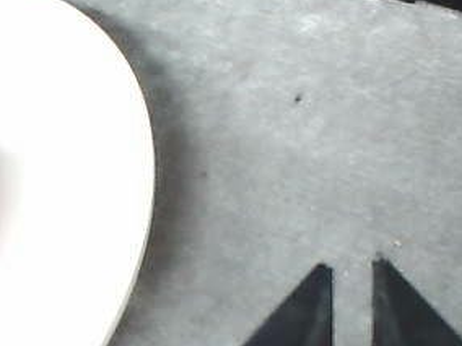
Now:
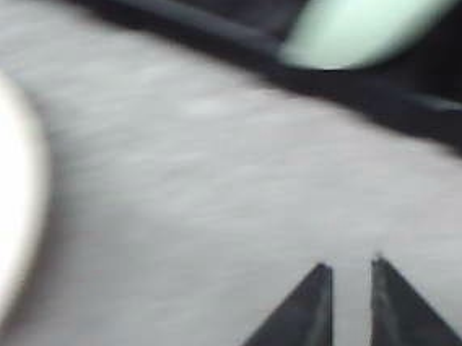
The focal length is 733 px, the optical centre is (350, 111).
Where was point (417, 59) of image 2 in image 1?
out of view
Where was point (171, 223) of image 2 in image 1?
[292, 160]
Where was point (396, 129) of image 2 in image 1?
out of view
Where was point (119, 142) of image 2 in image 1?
[225, 73]
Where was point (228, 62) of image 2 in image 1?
out of view
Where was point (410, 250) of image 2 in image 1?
out of view
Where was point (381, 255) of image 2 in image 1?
out of view
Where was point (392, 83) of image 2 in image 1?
out of view
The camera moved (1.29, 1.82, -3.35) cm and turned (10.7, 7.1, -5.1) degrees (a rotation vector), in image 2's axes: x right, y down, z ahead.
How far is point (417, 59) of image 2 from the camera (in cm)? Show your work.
Match in image 1: out of view, so can't triangulate
Estimated depth ≈ 27.5 cm
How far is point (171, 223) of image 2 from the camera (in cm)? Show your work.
Match in image 1: (292, 160)
Lens distortion: small
Without the rotation = (292, 160) rotated by (-10.7, -7.1, 5.1) degrees = (185, 293)
Parallax in y = 293 - 223 = 70 px
Pixels from centre = 293 - 111 = 182 px
Depth = (focal length * move down - pixels from centre * move ahead) / parallax = (733 * 1.82 - 182 * (-3.35)) / 70 = (1334.06 - (-609.7)) / 70 = 1943.76 / 70 = 27.8 cm
